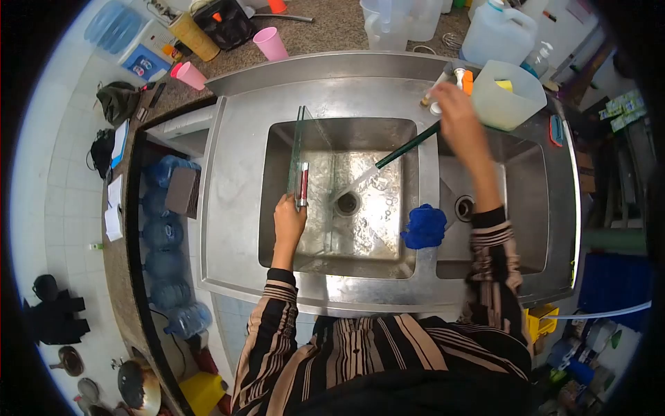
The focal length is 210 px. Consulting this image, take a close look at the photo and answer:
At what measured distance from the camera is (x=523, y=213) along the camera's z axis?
68.2 cm

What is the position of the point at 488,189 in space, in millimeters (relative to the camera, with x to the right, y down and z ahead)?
(238, -43, 271)

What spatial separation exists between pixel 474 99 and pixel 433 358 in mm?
573

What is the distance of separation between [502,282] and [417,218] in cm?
28.6

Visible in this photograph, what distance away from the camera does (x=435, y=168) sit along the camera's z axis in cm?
52.6

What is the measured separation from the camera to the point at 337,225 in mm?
873

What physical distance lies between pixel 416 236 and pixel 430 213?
0.069 m

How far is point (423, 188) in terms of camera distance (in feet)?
1.724

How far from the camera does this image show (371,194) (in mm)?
847

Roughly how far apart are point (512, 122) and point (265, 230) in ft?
2.641

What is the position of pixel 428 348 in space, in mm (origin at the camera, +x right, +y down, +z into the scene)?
(128, 184, 235)

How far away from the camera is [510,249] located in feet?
0.856

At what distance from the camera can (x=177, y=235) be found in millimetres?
1388

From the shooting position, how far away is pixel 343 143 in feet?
2.704

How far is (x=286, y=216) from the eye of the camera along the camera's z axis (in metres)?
0.427

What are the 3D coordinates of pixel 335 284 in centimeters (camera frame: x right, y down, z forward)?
(-0.4, 18.4, 55.9)

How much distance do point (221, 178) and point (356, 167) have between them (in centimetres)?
52.4
